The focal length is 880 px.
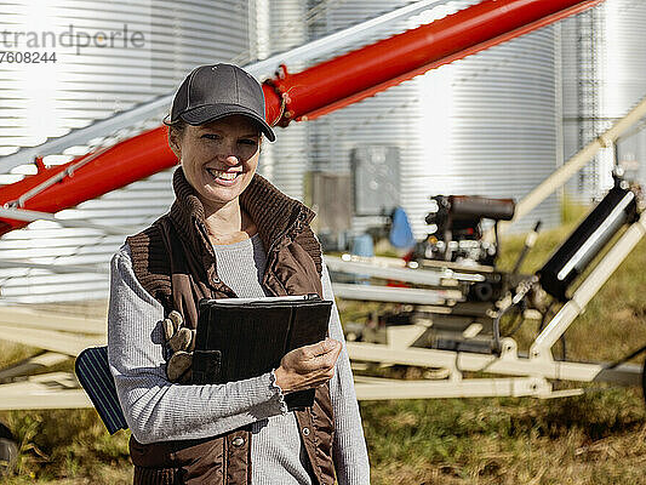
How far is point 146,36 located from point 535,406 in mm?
5612

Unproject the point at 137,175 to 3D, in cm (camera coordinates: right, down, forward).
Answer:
(-86, -31, 409)

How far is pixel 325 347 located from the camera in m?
1.60

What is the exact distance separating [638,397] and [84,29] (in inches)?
236

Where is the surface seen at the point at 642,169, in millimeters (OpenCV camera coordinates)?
(7794, -1786, 21452)

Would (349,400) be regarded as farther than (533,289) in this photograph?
No

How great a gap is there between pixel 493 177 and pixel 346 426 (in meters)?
14.3

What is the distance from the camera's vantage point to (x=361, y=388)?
4.24m

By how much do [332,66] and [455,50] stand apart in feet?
2.10

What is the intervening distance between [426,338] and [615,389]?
1.24 m

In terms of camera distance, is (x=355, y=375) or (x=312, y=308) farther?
(x=355, y=375)

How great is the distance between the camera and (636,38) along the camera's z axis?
20.6 metres

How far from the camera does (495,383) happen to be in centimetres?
435

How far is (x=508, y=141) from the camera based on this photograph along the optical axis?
1597 cm

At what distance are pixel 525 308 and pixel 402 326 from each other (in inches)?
27.3

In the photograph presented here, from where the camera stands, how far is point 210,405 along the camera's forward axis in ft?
5.02

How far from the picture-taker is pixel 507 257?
11.3 metres

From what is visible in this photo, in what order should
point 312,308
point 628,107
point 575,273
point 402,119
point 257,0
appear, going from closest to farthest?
point 312,308
point 575,273
point 257,0
point 402,119
point 628,107

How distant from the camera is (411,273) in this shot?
15.5 ft

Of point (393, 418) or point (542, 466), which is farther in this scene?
point (393, 418)

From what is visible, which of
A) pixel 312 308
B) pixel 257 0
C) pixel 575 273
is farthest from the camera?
pixel 257 0

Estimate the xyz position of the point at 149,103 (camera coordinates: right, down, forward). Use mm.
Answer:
(-769, -616, 3932)

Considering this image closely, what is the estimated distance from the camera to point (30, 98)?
8.04 meters
